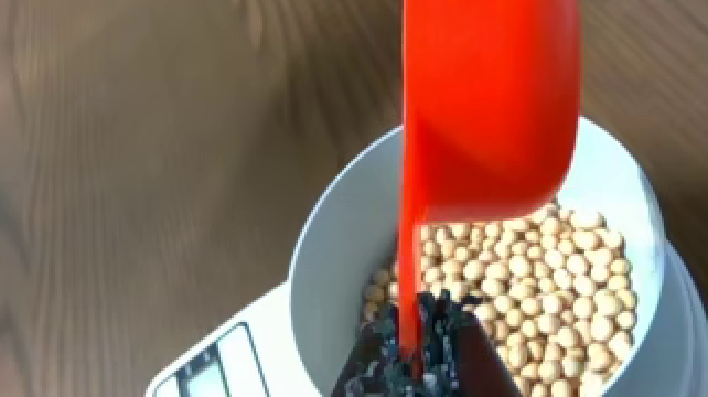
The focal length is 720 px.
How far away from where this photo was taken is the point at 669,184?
29.8 cm

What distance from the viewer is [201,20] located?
525mm

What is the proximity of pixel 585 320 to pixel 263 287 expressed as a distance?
0.577 ft

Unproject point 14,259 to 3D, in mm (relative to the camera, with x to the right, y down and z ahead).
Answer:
(-209, 36, 462)

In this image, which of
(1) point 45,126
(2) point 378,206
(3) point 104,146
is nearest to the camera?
(2) point 378,206

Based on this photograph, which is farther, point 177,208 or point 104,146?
point 104,146

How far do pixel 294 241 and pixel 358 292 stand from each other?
0.108 meters

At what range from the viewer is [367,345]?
9.4cm

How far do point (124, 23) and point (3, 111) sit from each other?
0.116 m

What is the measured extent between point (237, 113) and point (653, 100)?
246mm

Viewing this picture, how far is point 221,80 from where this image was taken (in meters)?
0.474

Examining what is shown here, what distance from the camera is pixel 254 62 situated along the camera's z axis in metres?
0.469

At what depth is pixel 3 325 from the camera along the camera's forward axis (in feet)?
1.418

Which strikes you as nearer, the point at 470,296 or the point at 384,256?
the point at 470,296

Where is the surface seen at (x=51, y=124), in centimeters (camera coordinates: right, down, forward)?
(-21.9, -5.5, 53.2)

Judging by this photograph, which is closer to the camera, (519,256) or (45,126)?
(519,256)

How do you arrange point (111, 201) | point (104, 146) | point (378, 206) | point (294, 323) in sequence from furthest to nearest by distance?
point (104, 146), point (111, 201), point (378, 206), point (294, 323)

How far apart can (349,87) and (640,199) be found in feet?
0.773

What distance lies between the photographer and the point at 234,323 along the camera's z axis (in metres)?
0.331

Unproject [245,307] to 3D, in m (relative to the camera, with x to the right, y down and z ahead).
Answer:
(-0.048, 0.048, 0.333)

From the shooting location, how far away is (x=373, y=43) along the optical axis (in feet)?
1.413

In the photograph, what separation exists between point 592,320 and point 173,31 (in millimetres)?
402

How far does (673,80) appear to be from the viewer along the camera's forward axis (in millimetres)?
324
